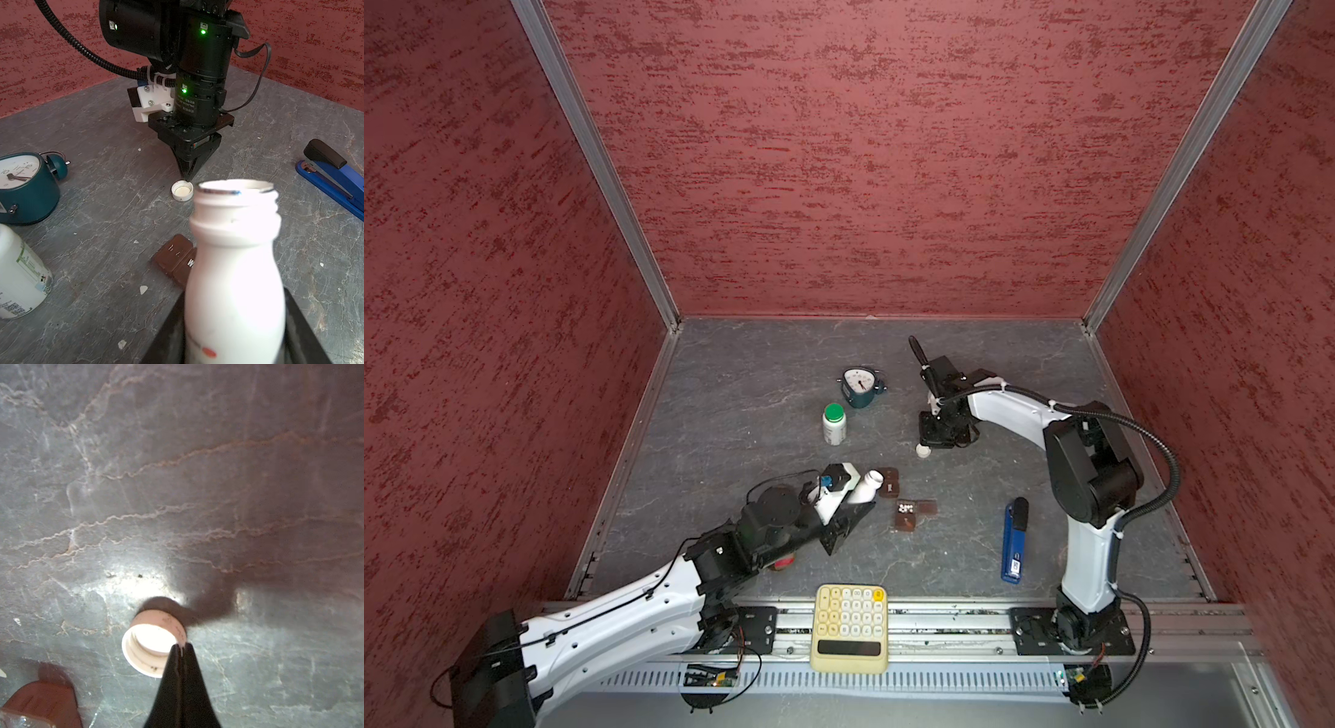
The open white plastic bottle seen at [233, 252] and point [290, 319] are 34 mm apart.
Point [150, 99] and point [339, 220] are 318 mm apart.
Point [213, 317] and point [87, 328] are 237 mm apart.
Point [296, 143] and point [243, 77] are 314 mm apart.
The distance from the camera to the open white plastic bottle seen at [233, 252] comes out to 64 mm.
